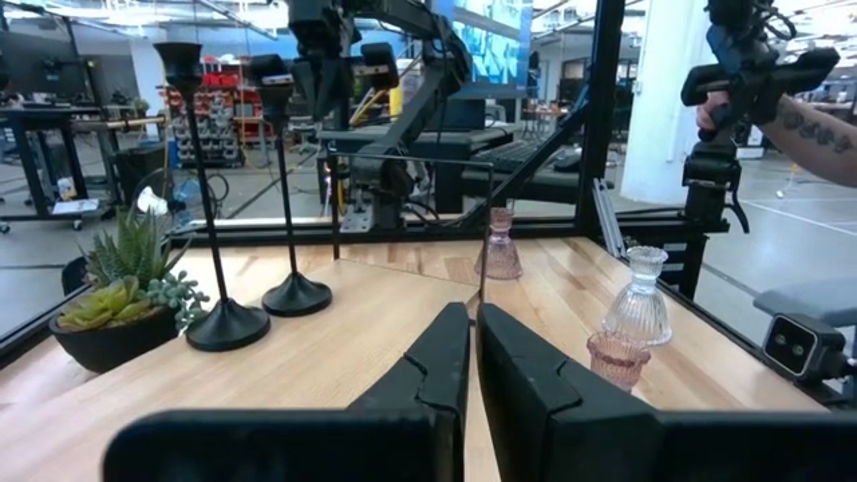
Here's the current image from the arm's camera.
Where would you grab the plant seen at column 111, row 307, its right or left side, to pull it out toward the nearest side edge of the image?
left
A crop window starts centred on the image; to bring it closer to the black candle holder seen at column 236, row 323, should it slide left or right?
left
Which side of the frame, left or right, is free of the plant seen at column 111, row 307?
right
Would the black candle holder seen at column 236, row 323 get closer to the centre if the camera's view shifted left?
yes
